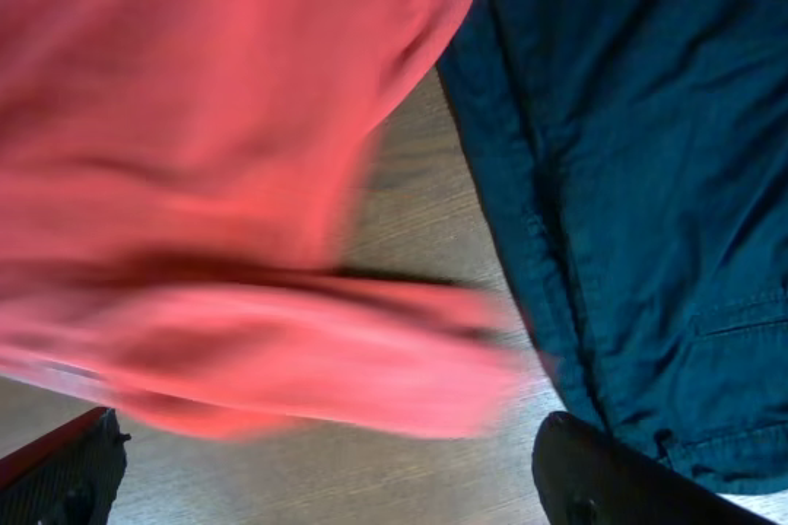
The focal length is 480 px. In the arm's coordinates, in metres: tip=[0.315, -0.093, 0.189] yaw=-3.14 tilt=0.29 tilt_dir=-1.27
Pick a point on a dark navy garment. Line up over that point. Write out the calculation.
Dark navy garment: at (626, 96)
Spot straight below the gripper: (359, 270)
Offset right in the image ≈ 0.138 m
Offset up in the image ≈ 0.098 m
Image right, in the arm's axes = (cos(yaw), sin(yaw)) = (cos(-3.14), sin(-3.14)) = (-1.000, -0.002)
Image up, in the arm's axes = (-sin(yaw), cos(yaw)) = (0.002, -1.000)
Move = offset right × image right + offset up × image up = 0.138 × (-1.000, -0.002) + 0.098 × (0.002, -1.000) = (-0.138, -0.098) m
New position = tip + move = (0.315, -0.093) + (-0.138, -0.098) = (0.177, -0.191) m
Length of the move = √((-0.138)² + (-0.098)²) = 0.169 m
Already lined up (within 0.02 m)? 0.169 ≥ 0.02, so no
